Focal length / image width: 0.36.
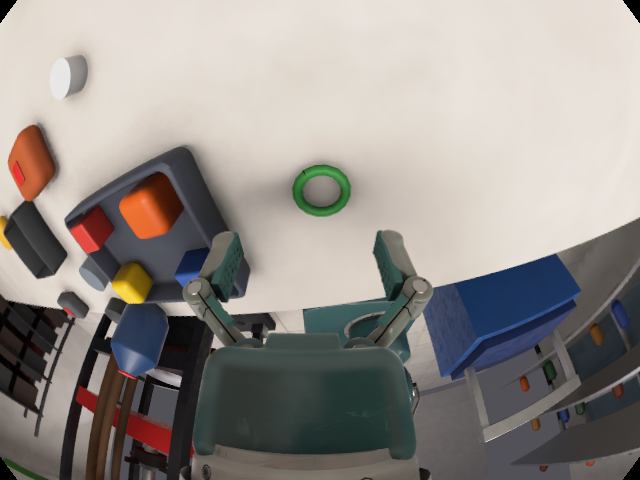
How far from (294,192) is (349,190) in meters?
0.040

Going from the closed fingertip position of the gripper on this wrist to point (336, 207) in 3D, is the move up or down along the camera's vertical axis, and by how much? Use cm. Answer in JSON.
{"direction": "up", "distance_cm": 2.5}

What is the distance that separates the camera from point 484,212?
0.186 meters

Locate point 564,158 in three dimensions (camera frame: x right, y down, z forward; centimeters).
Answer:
(26.0, -8.7, 13.7)

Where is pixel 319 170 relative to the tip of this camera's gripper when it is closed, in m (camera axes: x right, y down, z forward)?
(0.006, -0.048, 0.034)

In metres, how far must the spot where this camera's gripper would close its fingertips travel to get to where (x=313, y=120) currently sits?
0.080

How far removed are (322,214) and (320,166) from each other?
0.039 meters

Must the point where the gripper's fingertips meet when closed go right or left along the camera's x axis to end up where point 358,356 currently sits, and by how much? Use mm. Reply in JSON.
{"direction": "right", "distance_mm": 17}

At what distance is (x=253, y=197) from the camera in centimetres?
17.4

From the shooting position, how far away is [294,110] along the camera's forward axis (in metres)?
0.132

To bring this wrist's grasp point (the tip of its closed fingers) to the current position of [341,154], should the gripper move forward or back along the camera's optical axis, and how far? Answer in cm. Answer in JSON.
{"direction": "forward", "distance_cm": 3.3}

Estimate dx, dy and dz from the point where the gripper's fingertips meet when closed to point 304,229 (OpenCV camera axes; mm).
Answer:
(-7, -10, 77)

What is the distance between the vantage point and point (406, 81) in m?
0.118

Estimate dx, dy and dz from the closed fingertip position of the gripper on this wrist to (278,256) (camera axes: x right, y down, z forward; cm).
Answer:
(-3.3, 1.5, 9.7)

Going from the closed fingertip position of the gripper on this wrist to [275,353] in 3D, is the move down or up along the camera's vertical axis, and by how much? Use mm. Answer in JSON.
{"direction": "down", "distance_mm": 30}

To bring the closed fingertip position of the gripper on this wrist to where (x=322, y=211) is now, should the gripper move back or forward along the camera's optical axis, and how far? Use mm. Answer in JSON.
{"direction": "forward", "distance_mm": 57}

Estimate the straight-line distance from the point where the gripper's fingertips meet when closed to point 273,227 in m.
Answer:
0.082

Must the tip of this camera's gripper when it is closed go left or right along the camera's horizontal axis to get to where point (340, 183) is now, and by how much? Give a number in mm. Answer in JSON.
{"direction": "right", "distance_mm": 21}

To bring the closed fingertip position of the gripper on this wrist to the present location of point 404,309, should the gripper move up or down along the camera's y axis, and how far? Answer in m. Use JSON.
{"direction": "down", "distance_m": 0.025}

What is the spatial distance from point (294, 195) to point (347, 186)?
1.53 inches
